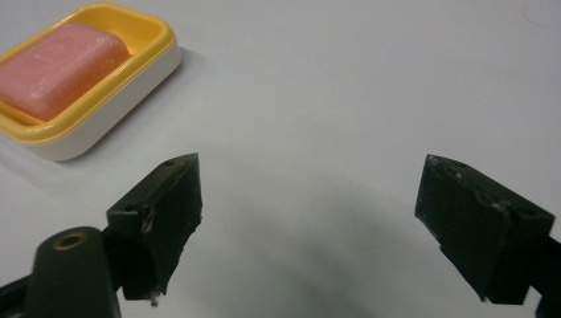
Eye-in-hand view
[request] Pixel (218, 106) or pixel (416, 255), farther from camera?
[reply] Pixel (218, 106).
[request] Distance from pixel (234, 102) to pixel (21, 101)?
[reply] Approximately 13.4 cm.
[request] I need the actual distance from pixel (443, 276) to pixel (416, 255), not the on-screen one.
[reply] Approximately 1.7 cm.
